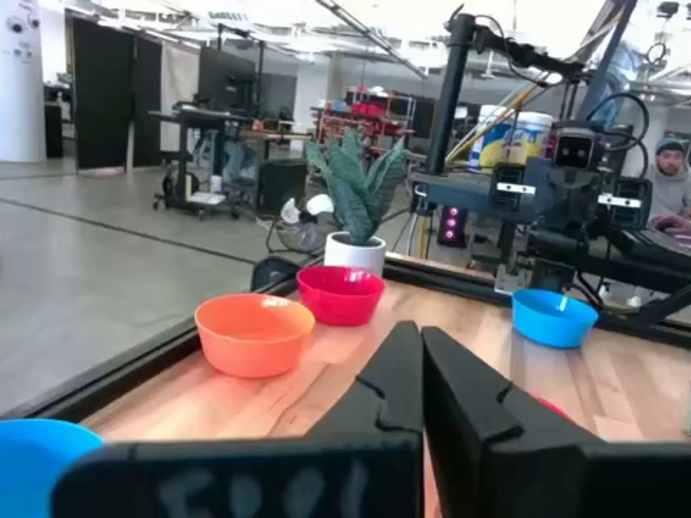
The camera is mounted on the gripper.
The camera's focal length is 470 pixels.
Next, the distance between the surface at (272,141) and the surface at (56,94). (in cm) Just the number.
196
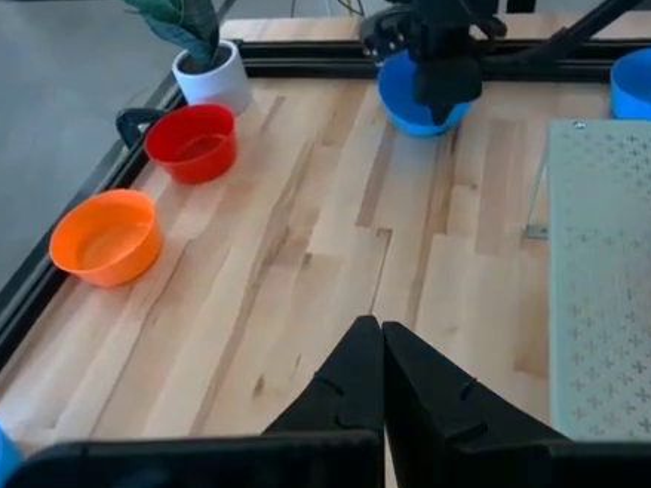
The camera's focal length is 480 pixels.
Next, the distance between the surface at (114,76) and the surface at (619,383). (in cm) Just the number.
297
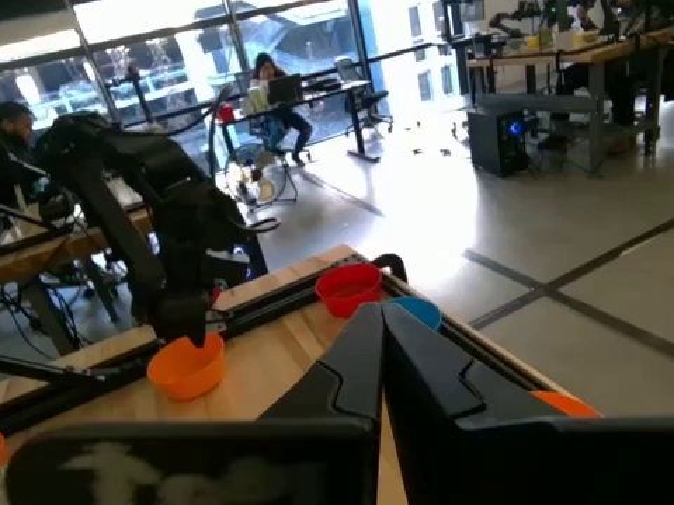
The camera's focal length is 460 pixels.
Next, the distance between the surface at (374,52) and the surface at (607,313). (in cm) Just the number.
410
